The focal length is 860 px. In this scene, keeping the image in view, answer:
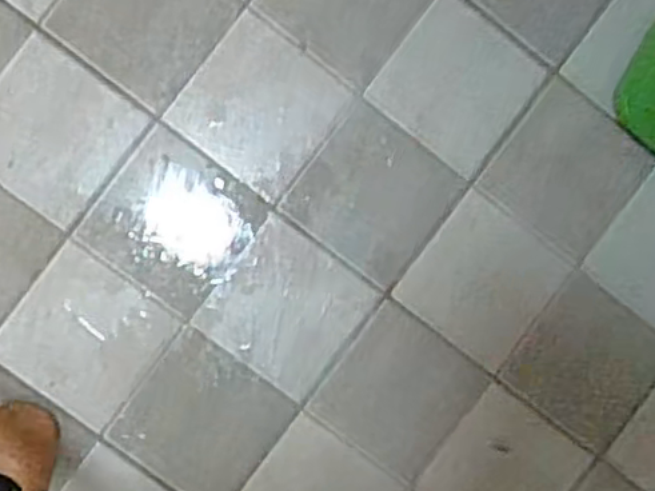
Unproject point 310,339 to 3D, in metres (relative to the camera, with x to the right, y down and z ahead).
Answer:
(-0.018, 0.100, 0.903)

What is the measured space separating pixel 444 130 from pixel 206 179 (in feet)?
0.854

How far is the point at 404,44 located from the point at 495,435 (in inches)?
16.99

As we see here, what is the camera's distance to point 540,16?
0.934 m

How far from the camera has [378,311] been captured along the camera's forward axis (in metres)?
0.911

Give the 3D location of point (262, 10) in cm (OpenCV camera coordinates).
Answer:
(-6.7, -24.2, 90.3)

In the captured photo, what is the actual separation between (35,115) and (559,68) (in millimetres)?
555

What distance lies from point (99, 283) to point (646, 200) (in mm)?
597

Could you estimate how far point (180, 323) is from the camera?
2.932 feet

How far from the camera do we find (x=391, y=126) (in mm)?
924

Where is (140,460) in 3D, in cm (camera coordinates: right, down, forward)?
(-19.1, 22.2, 87.9)

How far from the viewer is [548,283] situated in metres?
0.923

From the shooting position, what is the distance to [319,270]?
0.906m

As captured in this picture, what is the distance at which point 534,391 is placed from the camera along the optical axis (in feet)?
3.003

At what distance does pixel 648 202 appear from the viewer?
37.17 inches

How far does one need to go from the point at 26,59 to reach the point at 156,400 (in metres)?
0.369

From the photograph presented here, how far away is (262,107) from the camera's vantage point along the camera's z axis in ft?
2.974

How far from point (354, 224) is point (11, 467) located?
1.401ft
